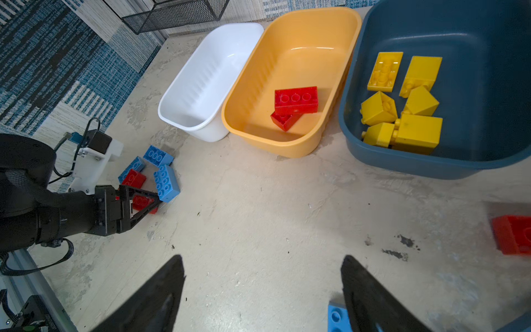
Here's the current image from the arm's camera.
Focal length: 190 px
After a quarter turn clockwise, is the blue brick at (168, 190) below or above the red lego at (297, 100)?
Above.

Someone sees this photo reflected in a mirror. Which half, left or right, should they look at to find the blue brick at (168, 190)?
Right.

Which side of the gripper, from the camera's view, would an incorrect description put the red lego at (297, 100) on, left or right?
Left.

